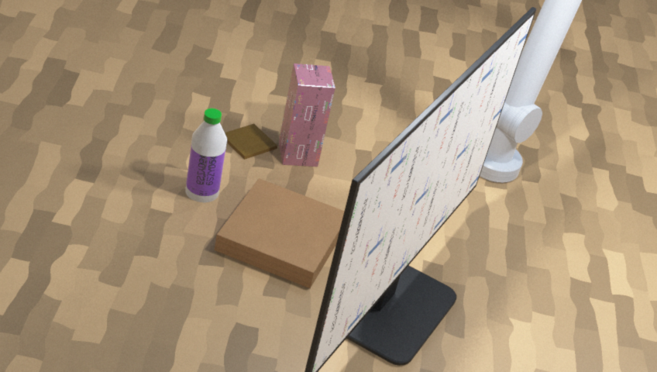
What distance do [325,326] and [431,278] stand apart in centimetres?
43.8

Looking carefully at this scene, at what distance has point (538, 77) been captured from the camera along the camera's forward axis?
6.675 feet

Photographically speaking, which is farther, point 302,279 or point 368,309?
point 302,279

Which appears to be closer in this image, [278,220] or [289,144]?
[278,220]

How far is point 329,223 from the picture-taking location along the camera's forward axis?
6.237ft

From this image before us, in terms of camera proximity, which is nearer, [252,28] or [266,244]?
[266,244]

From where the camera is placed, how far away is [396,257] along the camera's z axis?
167.4cm

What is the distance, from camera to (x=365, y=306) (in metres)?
1.639

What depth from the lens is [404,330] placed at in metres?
1.768

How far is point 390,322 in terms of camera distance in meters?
1.778

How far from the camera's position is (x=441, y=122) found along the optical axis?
1.539m

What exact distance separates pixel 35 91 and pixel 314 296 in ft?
2.396

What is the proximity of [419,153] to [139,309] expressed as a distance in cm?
53.1

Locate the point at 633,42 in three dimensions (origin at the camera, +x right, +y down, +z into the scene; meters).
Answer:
(0.770, -0.363, 2.724)

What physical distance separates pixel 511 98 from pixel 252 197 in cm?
54.1

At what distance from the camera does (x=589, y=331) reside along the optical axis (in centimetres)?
186.2

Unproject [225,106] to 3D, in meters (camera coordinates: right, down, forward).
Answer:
(-0.208, -0.161, 2.187)
